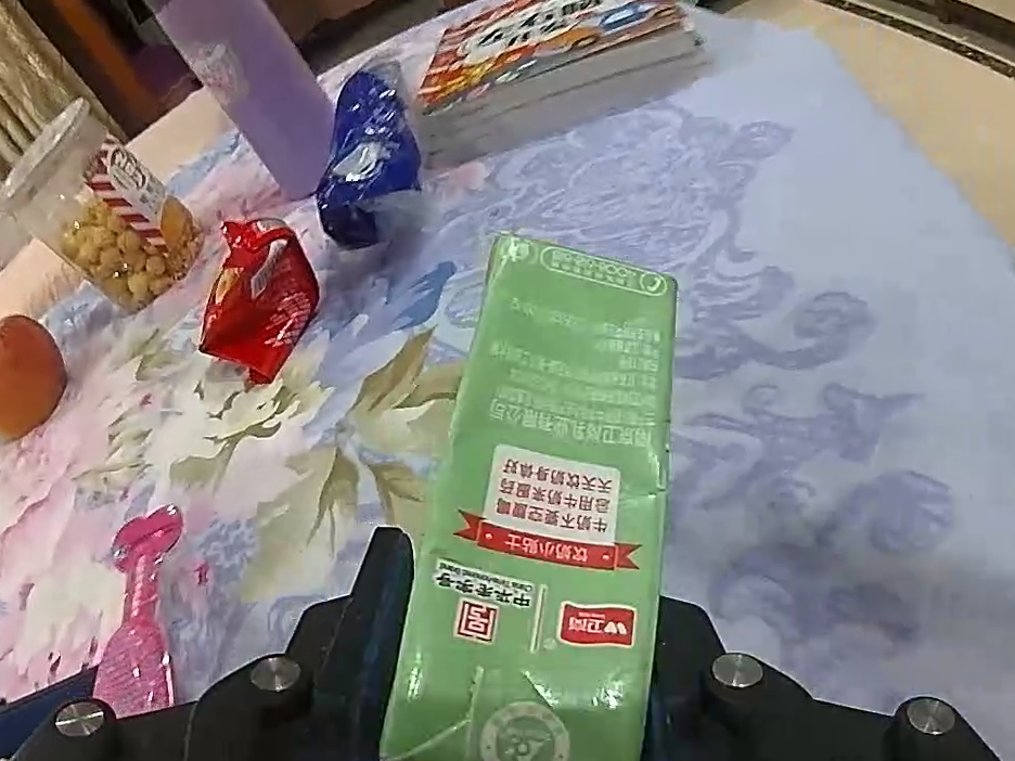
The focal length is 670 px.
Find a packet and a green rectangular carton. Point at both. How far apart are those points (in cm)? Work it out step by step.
Packet: pixel (264, 298), depth: about 28.3 cm
Green rectangular carton: pixel (535, 596), depth: about 7.5 cm
Offset across the image: about 12.4 cm
Depth offset = 28.3 - 7.5 = 20.8 cm
Distance = sqrt(offset across the image^2 + depth offset^2) = sqrt(12.4^2 + 20.8^2) = 24.2 cm
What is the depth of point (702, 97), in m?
0.28
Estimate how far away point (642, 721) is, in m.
0.07
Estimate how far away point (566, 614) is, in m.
0.07
